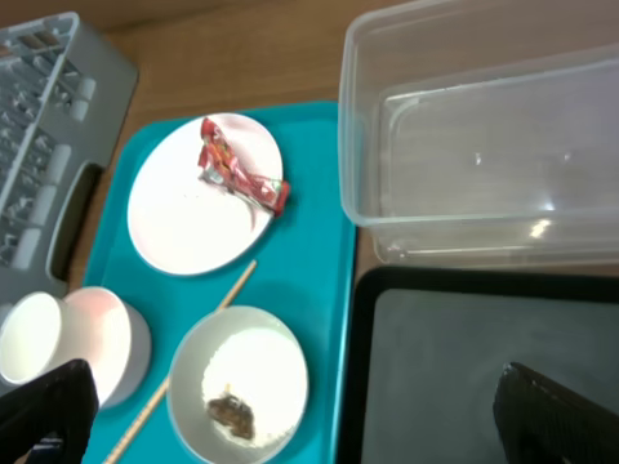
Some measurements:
Query: Is distance camera to point (461, 319) smaller than 20cm?
Result: No.
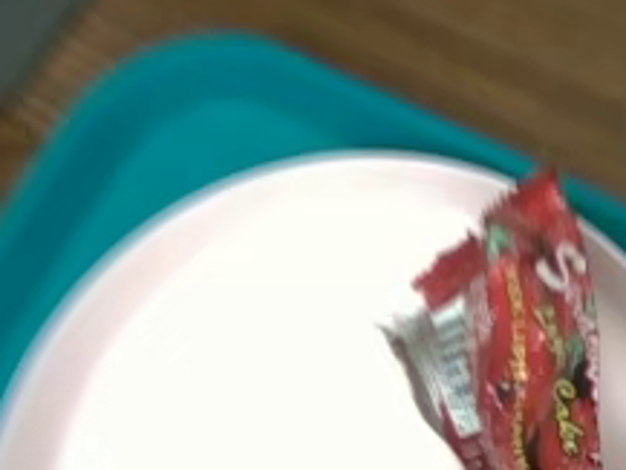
Query: Is distance camera to point (419, 393) smaller than 30cm?
Result: Yes.
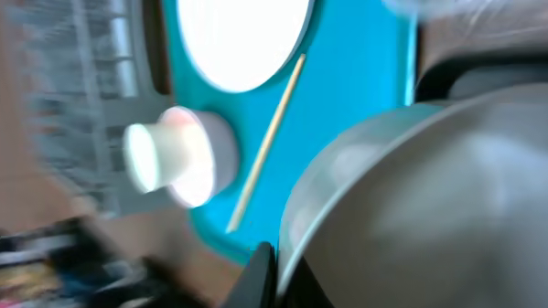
Query: Is distance camera to point (399, 65) smaller than 10cm?
Result: No.
